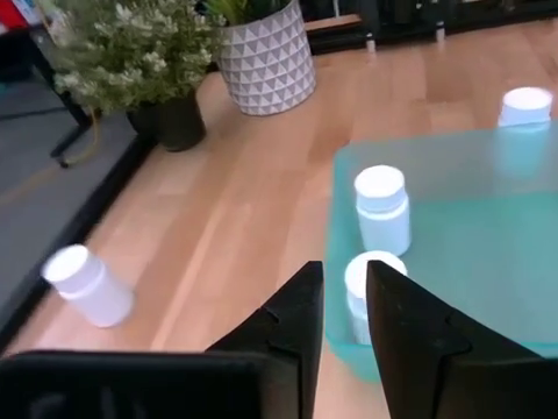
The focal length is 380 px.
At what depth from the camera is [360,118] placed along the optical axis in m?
0.481

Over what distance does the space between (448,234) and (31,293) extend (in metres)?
0.396

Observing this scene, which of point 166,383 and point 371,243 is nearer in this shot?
point 166,383

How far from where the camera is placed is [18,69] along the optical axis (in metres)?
4.101

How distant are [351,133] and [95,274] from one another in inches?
12.49

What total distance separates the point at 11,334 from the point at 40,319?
0.024 meters

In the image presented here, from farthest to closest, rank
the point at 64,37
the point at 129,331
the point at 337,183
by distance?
the point at 64,37, the point at 129,331, the point at 337,183

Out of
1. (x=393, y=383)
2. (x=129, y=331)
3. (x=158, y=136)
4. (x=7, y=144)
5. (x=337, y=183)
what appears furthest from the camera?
(x=7, y=144)

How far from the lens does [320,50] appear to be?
0.671 m

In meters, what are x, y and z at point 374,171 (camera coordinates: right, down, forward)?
(0.074, -0.029, 0.287)

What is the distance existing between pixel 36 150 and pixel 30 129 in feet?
1.831

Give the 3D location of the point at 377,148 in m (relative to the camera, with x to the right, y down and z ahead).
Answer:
(0.084, -0.052, 0.318)

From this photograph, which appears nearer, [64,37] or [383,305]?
[383,305]

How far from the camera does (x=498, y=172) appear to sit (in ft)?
1.025

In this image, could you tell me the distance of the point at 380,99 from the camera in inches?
19.79

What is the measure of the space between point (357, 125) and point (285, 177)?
0.403 feet

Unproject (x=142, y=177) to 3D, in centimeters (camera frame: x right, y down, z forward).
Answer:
(-18.2, -4.3, 51.4)

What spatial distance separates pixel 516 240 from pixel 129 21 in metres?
0.416

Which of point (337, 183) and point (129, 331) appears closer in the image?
point (337, 183)

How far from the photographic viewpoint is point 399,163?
32.4 centimetres

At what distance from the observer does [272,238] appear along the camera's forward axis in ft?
1.196

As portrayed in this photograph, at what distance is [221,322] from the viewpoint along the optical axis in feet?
1.007

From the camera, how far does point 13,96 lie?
14.727 feet
